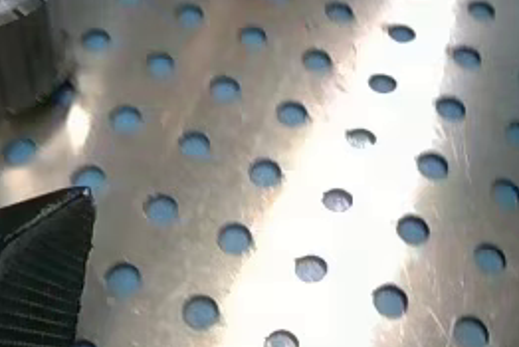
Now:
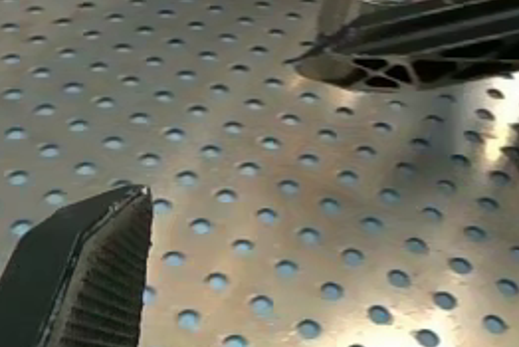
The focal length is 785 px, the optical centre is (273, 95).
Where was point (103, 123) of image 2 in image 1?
out of view
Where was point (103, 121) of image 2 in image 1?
out of view
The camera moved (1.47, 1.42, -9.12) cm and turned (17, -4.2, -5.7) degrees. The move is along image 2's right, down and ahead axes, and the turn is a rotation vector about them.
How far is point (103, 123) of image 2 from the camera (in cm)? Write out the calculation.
Match in image 1: out of view, so can't triangulate
Depth by eye: about 27.6 cm
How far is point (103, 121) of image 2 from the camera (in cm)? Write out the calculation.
Match in image 1: out of view, so can't triangulate
Depth by eye: about 27.7 cm
